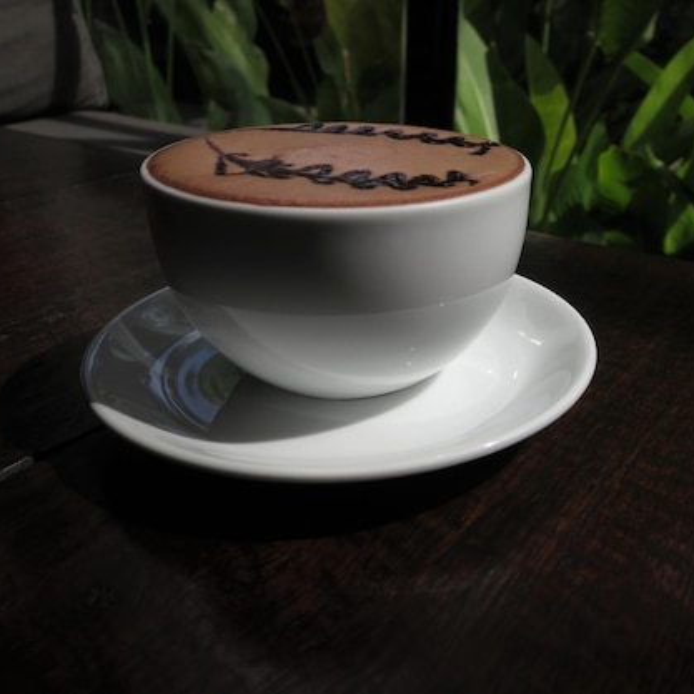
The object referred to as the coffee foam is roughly 10.6 cm long.
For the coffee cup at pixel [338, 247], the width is 9.9 cm.
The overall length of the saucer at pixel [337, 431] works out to 14.6 cm.
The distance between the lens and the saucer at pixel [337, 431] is 30.4 cm.
